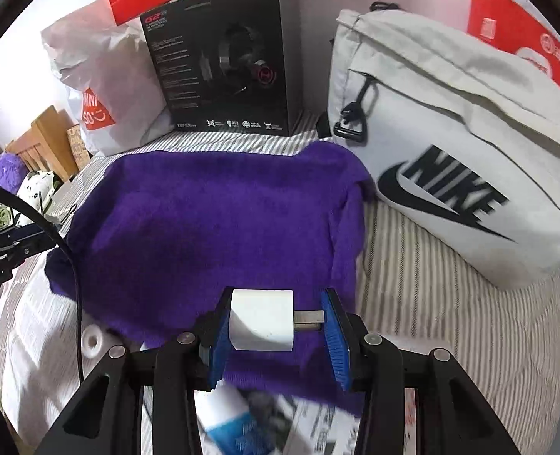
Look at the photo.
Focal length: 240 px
From where the picture was taken, the white plug adapter at [262, 319] is about 9 cm away.
In the comparison between the spot at pixel [379, 114] and the spot at pixel [200, 48], the closer to the camera is the spot at pixel [379, 114].
The spot at pixel [318, 303] is at a depth of 18 cm.
